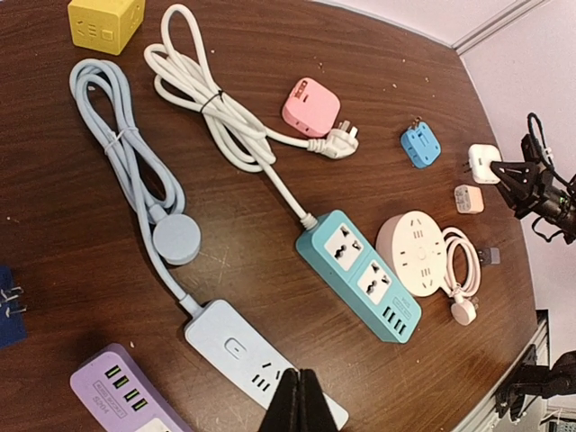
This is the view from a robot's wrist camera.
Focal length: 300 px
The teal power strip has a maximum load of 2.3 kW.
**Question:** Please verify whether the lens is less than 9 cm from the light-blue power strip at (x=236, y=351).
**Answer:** no

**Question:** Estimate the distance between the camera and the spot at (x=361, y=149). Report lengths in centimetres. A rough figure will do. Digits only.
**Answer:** 36

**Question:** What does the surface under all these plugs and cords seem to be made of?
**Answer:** It seems to be made of dark brown wood, or something with a wood-grain finish.

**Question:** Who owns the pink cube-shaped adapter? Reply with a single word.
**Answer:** Unknown

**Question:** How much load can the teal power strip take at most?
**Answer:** The teal power strip can take a maximum load of 2.3 kW.

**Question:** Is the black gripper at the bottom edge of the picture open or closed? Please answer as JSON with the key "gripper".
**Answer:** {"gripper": "closed"}

